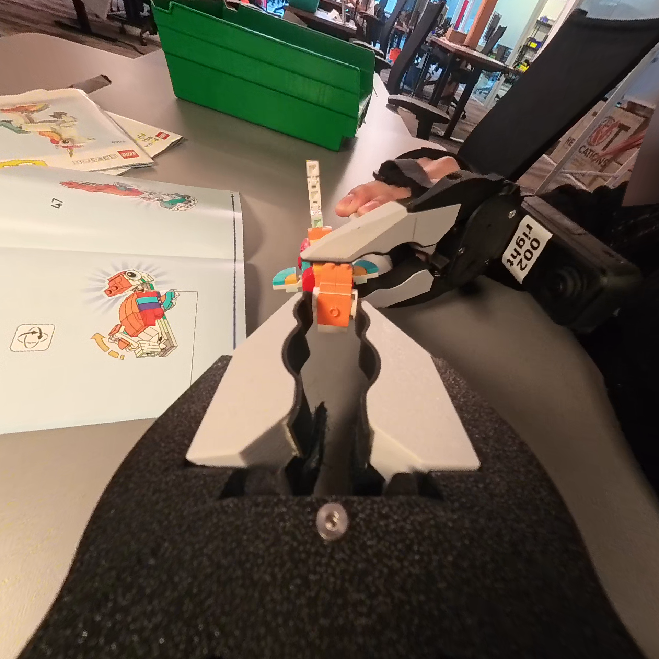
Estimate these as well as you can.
In this photo, of pixel (529,27) and the green plastic bin at (264,71), the more distant one is pixel (529,27).
Of the two, the lego model at (330,285) and pixel (604,158), the farther is pixel (604,158).
Pixel (599,42) sits 64.4 centimetres from the camera.
The distance separating the lego model at (330,285) and pixel (63,594) is roughly 12.0 centimetres.
Between the open instruction booklet at (117,285) and pixel (458,289), the greater distance from the camera belongs to pixel (458,289).
